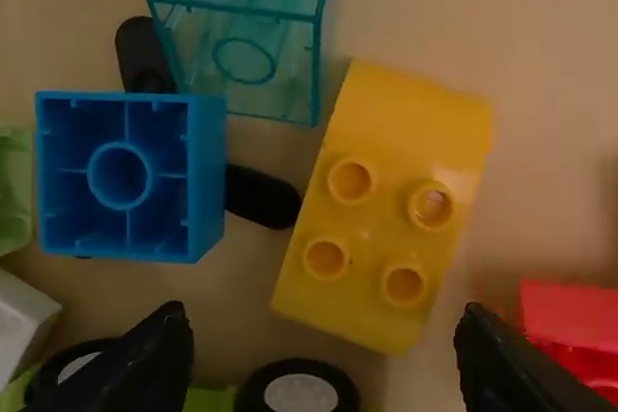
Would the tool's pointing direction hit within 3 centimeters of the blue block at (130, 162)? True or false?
False.
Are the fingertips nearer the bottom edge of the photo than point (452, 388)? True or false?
False.
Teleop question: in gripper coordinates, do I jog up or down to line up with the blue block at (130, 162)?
You'd move up.
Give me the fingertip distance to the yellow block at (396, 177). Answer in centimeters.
3.4 centimeters in a straight line.
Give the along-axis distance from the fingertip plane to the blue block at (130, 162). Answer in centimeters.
1.5 centimeters along the approach axis.
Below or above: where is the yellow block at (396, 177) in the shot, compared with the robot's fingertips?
The yellow block at (396, 177) appears above the robot's fingertips in the shot.
